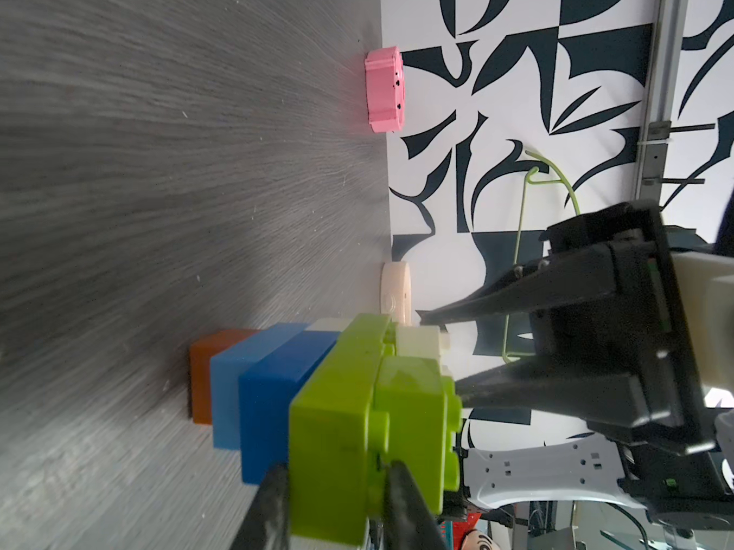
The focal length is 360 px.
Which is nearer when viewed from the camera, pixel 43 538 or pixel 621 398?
pixel 43 538

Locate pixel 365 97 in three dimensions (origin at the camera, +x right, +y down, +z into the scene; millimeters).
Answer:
(-5, -224, 495)

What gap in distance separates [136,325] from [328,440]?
81mm

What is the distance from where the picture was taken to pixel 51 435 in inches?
3.47

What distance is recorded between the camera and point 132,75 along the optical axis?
0.377ft

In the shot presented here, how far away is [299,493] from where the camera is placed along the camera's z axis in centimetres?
8.1

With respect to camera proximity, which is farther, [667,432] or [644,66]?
[644,66]

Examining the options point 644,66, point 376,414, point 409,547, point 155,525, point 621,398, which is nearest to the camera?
point 409,547

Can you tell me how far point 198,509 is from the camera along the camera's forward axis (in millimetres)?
147

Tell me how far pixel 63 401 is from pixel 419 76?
744 millimetres

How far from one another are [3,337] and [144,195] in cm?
5.8

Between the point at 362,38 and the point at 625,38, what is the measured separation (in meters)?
0.459

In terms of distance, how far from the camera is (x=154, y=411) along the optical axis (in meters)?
0.124

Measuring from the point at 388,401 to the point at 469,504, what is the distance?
0.515 m

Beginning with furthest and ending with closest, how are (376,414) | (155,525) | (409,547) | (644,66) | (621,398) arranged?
(644,66), (621,398), (155,525), (376,414), (409,547)

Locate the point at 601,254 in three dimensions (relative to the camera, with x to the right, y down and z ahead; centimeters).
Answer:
(9.5, -0.8, 16.0)

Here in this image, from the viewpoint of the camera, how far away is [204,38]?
15.3 centimetres

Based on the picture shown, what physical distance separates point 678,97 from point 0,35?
2.763 ft

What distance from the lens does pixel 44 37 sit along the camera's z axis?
87 millimetres

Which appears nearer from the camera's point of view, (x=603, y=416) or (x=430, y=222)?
(x=603, y=416)

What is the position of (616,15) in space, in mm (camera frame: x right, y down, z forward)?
(396, -392, 635)

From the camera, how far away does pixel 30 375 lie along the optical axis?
8.3cm

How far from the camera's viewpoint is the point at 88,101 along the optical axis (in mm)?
99
